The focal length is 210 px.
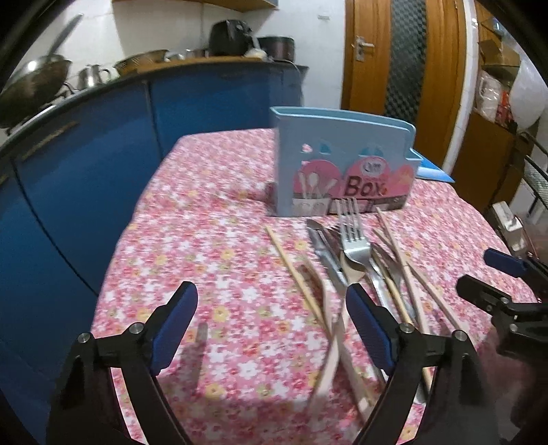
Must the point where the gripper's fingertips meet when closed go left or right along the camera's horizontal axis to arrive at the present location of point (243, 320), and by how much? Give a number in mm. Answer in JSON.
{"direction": "left", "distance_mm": 22}

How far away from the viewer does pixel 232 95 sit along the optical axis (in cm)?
68.2

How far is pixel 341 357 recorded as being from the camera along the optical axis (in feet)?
0.396

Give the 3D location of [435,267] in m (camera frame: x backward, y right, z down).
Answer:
(-0.175, 0.175, 0.041)

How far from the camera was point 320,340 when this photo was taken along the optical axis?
132 mm

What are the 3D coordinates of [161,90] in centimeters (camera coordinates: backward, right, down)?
(-41.1, -29.7, -36.6)

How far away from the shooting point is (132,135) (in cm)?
39.7

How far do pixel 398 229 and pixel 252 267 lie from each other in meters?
0.173

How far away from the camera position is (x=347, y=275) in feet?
0.554

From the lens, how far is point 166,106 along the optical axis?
45.4 centimetres

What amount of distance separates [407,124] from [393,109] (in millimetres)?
1211

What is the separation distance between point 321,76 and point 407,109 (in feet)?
2.080

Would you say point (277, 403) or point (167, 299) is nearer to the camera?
point (277, 403)

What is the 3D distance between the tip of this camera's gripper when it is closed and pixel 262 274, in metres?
0.045

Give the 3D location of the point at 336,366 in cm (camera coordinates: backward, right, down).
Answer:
(-11.6, 4.3, 9.4)

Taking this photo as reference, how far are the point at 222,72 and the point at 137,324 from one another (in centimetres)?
79.0

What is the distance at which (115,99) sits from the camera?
1.005 ft

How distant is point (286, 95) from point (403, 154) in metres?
1.133

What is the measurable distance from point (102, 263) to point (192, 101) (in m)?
0.533

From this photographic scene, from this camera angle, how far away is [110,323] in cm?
12.8

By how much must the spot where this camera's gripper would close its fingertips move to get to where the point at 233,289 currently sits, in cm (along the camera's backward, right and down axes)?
(-3.3, -3.2, 1.5)

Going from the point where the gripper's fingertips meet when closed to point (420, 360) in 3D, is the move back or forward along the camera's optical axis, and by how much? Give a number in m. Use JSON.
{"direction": "back", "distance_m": 0.083}

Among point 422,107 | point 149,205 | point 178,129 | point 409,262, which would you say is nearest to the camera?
point 409,262

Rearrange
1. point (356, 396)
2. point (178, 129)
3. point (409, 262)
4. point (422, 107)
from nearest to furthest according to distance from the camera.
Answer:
point (356, 396)
point (409, 262)
point (178, 129)
point (422, 107)

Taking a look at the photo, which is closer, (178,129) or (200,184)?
(200,184)

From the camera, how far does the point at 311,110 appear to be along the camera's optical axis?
0.213 m
